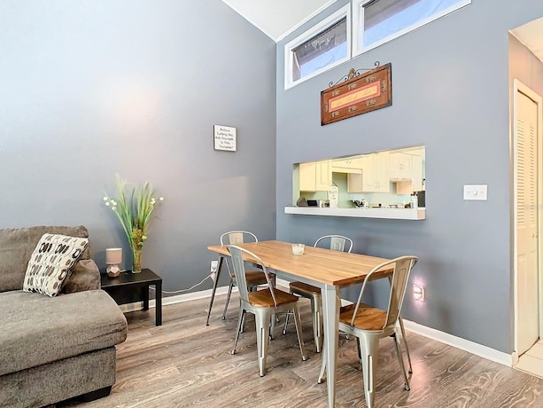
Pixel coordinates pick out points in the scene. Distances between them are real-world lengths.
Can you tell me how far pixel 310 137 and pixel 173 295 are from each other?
253 cm

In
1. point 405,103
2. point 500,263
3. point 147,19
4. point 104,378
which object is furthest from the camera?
point 147,19

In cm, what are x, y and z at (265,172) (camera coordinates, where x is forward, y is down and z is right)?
(433, -44, -9)

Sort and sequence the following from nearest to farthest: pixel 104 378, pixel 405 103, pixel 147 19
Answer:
1. pixel 104 378
2. pixel 405 103
3. pixel 147 19

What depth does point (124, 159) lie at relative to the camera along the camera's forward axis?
3.31 m

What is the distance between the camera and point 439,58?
2534mm

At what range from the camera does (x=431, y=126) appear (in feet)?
8.49

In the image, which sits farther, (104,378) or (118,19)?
(118,19)

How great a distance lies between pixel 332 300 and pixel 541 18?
7.51 feet

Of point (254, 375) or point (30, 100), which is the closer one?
point (254, 375)

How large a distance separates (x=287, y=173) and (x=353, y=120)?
4.14 feet

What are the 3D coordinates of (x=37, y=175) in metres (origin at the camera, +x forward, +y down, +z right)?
(2.89, -0.27, -2.19)

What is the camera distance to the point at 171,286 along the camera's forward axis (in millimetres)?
3580

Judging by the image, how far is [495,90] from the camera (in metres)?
2.22

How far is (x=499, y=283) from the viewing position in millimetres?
2201

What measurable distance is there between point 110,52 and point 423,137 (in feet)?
10.5

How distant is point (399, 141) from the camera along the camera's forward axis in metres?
2.82

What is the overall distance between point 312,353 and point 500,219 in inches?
66.5

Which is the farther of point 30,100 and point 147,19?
point 147,19

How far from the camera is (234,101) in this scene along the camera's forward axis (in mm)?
4044

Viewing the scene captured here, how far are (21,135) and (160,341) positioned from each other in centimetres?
225

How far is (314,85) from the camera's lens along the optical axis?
3776mm

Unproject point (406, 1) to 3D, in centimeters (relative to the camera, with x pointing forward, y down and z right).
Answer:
(287, -188, 125)
